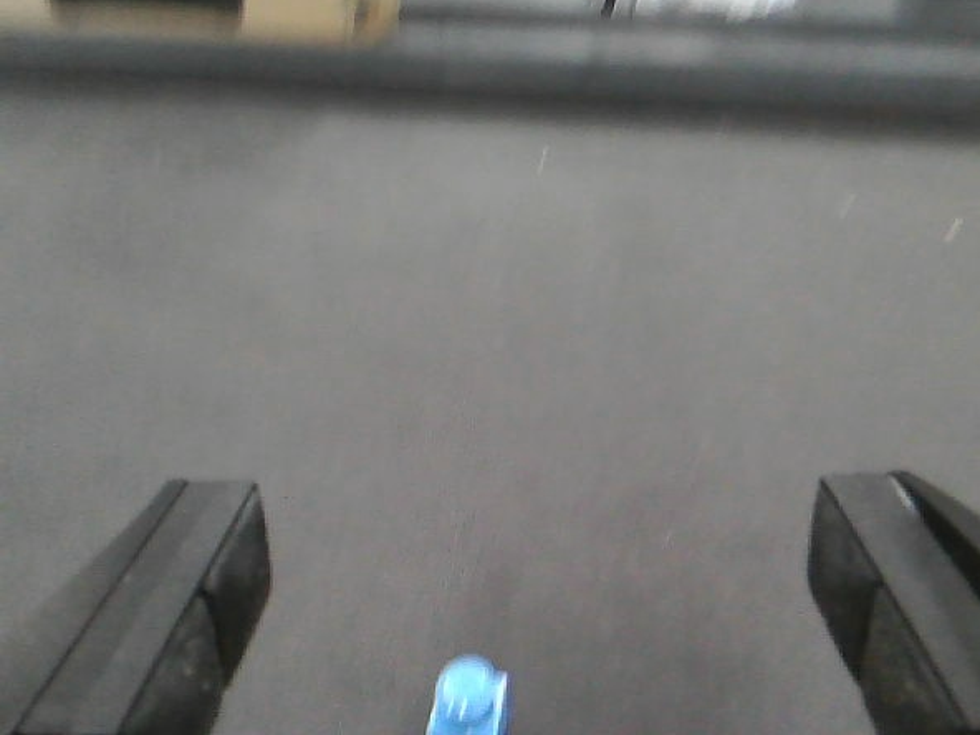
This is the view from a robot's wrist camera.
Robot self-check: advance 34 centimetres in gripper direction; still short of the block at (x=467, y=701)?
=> no
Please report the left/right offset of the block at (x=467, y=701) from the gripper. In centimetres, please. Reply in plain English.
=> To line the gripper up with the block at (x=467, y=701), it needs to move 2.6 centimetres to the left.
